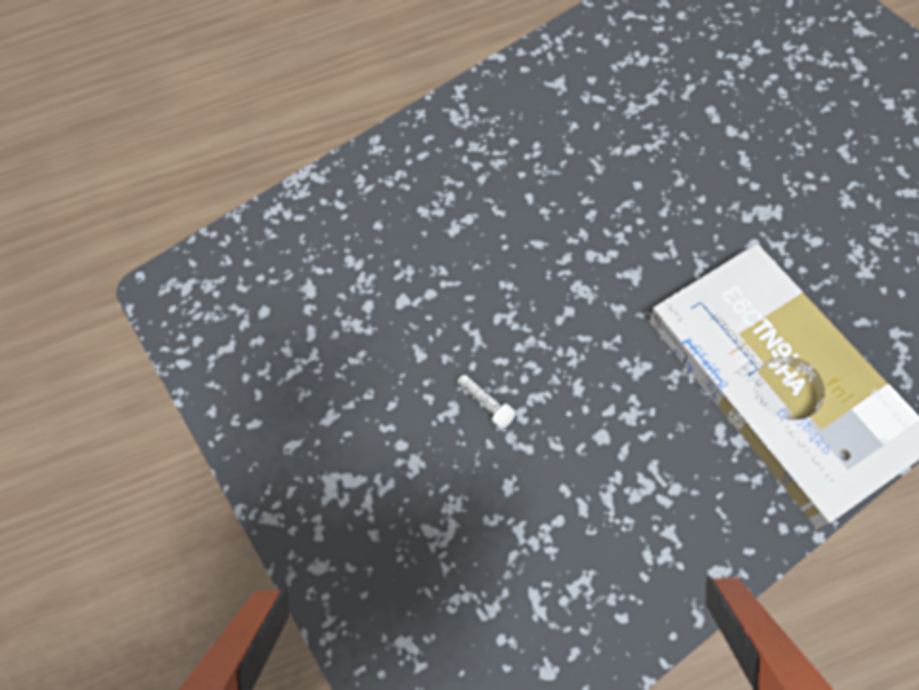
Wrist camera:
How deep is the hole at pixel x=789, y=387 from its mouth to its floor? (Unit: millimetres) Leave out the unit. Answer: 10
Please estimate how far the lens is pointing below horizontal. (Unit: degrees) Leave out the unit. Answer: 65
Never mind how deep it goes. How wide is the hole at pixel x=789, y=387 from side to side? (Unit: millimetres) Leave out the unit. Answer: 29
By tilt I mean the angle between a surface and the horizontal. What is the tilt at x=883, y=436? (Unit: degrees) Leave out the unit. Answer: 0
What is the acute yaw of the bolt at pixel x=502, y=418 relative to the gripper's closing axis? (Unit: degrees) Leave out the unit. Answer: 45
